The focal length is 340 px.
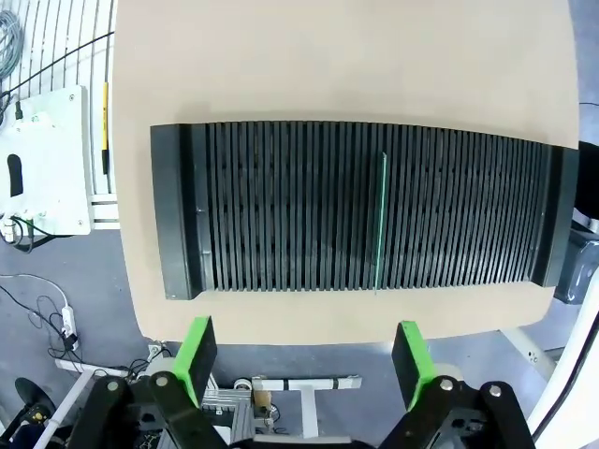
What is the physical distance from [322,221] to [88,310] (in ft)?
4.988

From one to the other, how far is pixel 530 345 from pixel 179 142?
2.781 feet

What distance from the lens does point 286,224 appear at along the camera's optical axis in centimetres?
34.1

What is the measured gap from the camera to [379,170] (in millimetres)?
327

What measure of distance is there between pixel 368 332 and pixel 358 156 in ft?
0.715

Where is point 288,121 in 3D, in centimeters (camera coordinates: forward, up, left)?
(31.5, 10.9, 1.1)

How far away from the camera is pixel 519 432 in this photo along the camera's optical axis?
0.216 feet

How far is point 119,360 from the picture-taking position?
145.1 cm

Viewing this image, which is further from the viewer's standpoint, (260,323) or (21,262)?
(21,262)

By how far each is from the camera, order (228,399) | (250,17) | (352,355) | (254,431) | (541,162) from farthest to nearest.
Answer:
(352,355) > (228,399) > (254,431) > (541,162) > (250,17)

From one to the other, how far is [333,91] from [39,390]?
2.393m

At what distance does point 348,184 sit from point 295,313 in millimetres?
166

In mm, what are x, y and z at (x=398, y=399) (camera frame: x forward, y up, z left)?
(1559, -877, -513)

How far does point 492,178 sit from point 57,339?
1.983m

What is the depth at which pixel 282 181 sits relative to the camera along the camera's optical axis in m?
0.327

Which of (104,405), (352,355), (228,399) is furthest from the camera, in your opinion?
(352,355)

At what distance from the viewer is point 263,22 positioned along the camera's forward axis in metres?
0.299

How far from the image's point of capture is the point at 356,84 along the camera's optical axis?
32.2 cm

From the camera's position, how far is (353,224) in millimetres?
343

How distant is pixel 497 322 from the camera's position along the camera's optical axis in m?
0.412

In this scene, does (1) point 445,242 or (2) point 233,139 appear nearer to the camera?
(2) point 233,139

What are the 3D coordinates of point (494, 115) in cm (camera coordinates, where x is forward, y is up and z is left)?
(33.2, 13.9, -22.9)
